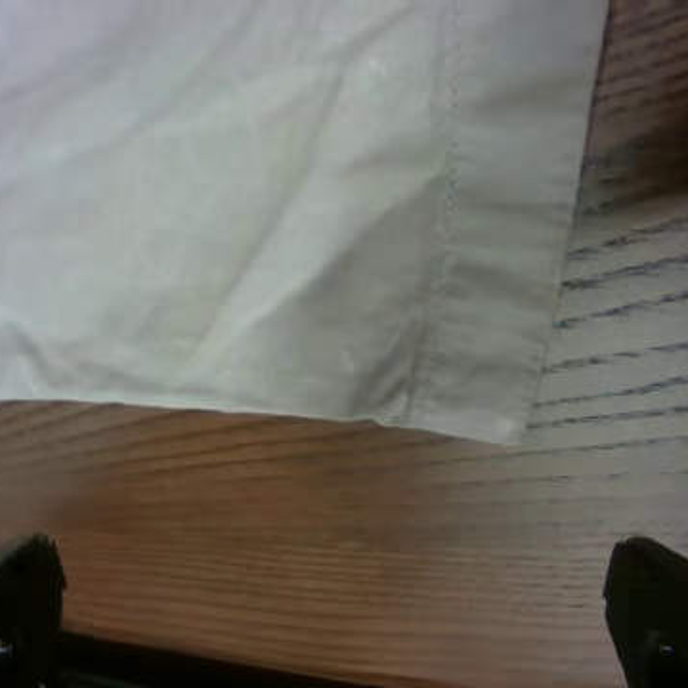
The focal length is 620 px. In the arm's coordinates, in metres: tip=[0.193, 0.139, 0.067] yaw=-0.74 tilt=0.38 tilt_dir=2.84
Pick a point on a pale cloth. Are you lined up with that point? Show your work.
Pale cloth: pixel (157, 203)
Where the gripper would land: (437, 323)
Error right in the picture ≈ -0.077 m
Error up in the picture ≈ 0.020 m
Picture right, in the arm's axes = (cos(yaw), sin(yaw)) = (cos(-0.74), sin(-0.74)) = (0.738, -0.674)
Picture up, in the arm's axes = (-sin(yaw), cos(yaw)) = (0.674, 0.738)
Move = error right · picture right + error up · picture up = -0.077 · (0.738, -0.674) + 0.020 · (0.674, 0.738) = (-0.043, 0.067) m
Target = tip + move = (0.193, 0.139) + (-0.043, 0.067) = (0.150, 0.206) m
Length of the move = √((-0.043)² + 0.067²) = 0.080 m
Lined up (within 0.02 m)? 0.080 ≥ 0.02, so no
